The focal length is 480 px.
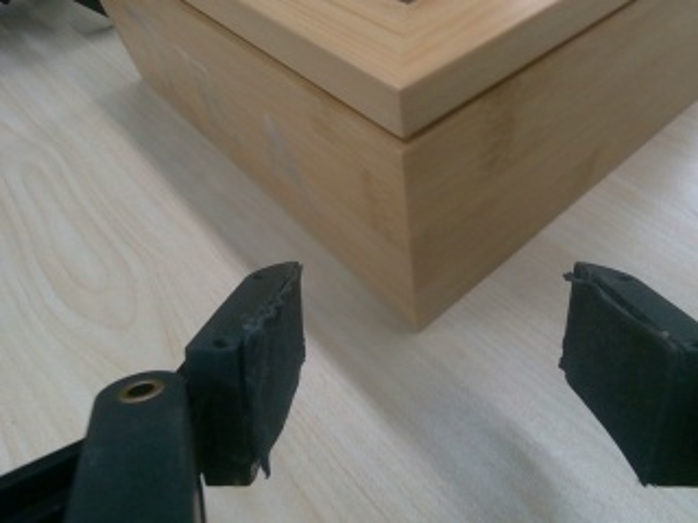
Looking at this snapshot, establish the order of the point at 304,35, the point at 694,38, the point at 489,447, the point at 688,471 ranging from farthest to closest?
1. the point at 694,38
2. the point at 489,447
3. the point at 304,35
4. the point at 688,471

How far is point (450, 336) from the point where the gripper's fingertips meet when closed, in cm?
4.7

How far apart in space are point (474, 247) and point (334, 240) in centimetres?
5.0

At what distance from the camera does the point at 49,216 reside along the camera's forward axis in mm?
218

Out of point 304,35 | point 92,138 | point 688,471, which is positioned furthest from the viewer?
point 92,138

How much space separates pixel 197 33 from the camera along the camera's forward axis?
162mm

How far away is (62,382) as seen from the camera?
6.52 inches

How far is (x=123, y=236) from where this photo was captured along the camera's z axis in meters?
0.204

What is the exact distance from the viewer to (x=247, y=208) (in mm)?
203

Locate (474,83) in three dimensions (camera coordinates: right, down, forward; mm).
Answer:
(27, -38, 98)

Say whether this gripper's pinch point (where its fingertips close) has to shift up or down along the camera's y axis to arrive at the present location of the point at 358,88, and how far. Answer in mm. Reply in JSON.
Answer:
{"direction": "up", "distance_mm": 43}

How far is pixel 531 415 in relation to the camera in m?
0.133

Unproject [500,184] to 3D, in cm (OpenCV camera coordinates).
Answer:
(4.3, -2.2, 13.0)

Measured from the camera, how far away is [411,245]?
121mm

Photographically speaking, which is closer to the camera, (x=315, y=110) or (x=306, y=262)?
(x=315, y=110)

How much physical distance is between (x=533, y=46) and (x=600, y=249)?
0.089 meters

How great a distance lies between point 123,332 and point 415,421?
0.107 meters

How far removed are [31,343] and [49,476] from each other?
0.453ft

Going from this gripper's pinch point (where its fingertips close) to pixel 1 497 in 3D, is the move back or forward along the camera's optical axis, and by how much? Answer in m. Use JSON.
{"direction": "back", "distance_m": 0.051}

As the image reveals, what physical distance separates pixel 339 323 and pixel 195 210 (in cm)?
8.7

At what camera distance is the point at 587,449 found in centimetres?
12.5

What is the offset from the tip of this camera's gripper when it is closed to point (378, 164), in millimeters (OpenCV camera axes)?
(-12, -29, -1)

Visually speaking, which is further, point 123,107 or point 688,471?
point 123,107

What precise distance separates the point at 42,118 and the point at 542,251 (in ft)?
0.869

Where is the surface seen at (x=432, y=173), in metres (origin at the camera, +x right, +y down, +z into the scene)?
(0.019, -0.020, 0.108)

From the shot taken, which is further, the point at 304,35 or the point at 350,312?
the point at 350,312

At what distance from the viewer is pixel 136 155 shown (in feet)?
0.777
